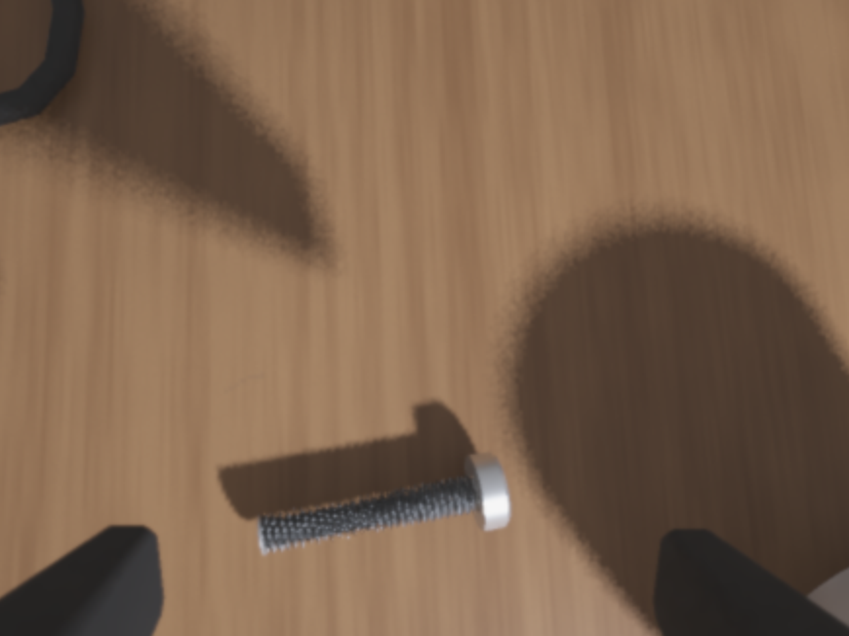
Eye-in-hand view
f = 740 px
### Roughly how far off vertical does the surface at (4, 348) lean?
90 degrees

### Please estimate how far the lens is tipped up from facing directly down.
14 degrees

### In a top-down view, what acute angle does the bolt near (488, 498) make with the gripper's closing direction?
11 degrees

